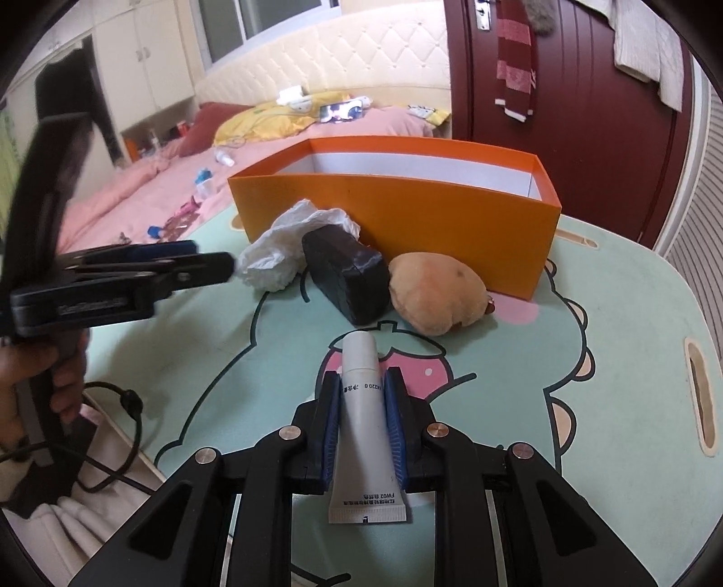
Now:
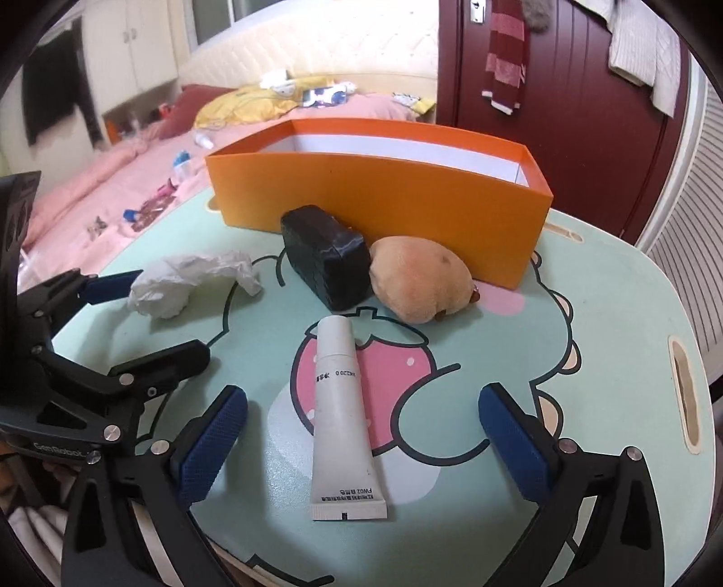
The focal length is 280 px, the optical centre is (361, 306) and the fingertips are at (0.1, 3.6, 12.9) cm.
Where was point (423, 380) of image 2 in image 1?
[440, 389]
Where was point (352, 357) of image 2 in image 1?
[375, 370]
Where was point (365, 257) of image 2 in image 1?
[384, 273]
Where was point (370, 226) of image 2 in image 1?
[389, 241]
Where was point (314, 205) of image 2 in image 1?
[335, 224]
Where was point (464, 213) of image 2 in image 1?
[478, 228]
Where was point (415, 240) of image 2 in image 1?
[431, 255]
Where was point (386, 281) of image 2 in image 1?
[404, 296]
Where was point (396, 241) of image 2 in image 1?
[413, 257]
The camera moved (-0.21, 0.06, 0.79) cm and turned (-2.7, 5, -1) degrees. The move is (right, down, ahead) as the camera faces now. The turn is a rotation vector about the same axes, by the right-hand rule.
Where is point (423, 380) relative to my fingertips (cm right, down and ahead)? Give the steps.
Same point in image 1: (440, 389)
Lens distortion: too large to triangulate
Depth by eye ≈ 12.2 cm
Right of the camera ≈ 2.8 cm
Down from the camera ≈ 3.4 cm
From the fingertips = (right, down, depth) − fingertips = (2.8, 3.4, 12.2) − (0.1, 3.6, 12.9) = (2.7, -0.2, -0.7) cm
Is that point where the fingertips would close? maybe
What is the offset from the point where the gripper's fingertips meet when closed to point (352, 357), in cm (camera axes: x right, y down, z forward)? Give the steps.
Same point in image 1: (375, 370)
Lens distortion: small
With the camera's turn undone = (375, 370) rotated by (2.7, -5, 1) degrees = (350, 356)
Parallax in x = 350 − 352 = -2 px, too small to triangulate
Depth by eye ≈ 12.2 cm
Right of the camera = (x − centre x) × depth ÷ focal length = (352 − 361) × 12.2 ÷ 280 = -0.4 cm
Down from the camera = (y − centre y) × depth ÷ focal length = (357 − 306) × 12.2 ÷ 280 = 2.2 cm
From the fingertips = (right, down, depth) − fingertips = (-0.4, 2.2, 12.2) − (0.1, 3.6, 12.9) = (-0.5, -1.4, -0.7) cm
Is that point where the fingertips would close? maybe
